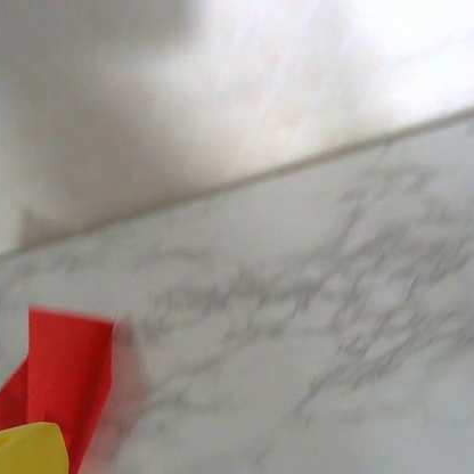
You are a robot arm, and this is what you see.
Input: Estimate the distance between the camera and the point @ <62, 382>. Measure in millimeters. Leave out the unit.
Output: 347
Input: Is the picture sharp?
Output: No, it is rather soft and blurry, with a bright washed-out area at the top right.
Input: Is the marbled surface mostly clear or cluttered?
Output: mostly clear
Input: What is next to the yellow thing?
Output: a red, flat-sided piece
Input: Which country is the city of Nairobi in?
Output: Nairobi is in Kenya.
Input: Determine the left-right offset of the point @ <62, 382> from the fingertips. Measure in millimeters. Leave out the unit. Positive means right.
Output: -175
